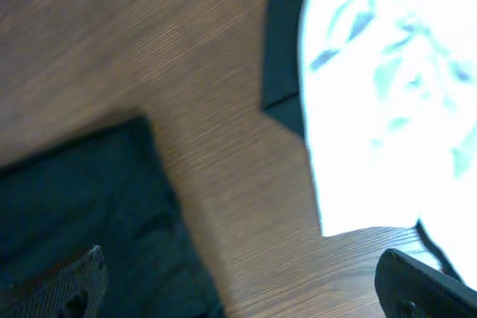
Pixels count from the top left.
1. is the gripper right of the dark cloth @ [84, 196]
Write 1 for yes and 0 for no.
1
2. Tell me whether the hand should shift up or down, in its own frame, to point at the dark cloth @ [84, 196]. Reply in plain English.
In the end effector's frame, pointing straight at the dark cloth @ [84, 196] requires the gripper to move down.
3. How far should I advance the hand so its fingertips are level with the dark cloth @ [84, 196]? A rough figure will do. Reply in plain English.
Measured along the approach axis, the fingertips are short of the dark cloth @ [84, 196] by 7 inches.
